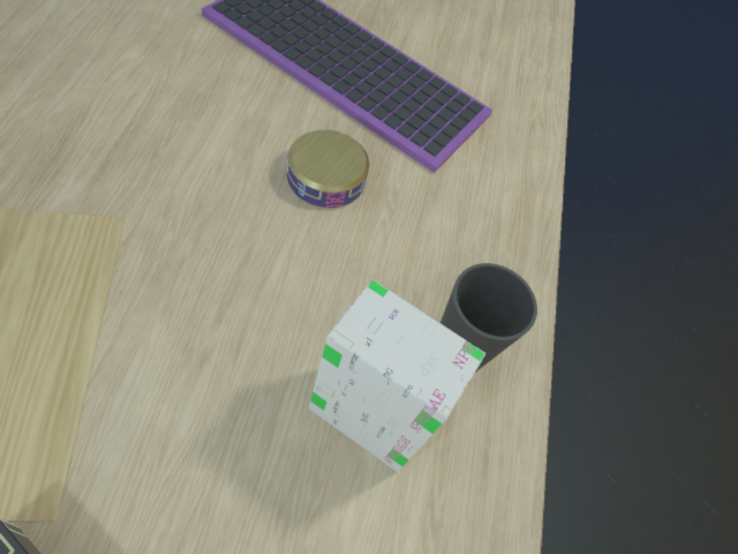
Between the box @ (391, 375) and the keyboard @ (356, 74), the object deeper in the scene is the keyboard.
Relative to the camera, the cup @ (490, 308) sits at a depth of 20.4 inches.
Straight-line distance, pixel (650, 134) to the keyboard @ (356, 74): 59.3 inches.
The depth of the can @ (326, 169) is 23.6 inches.
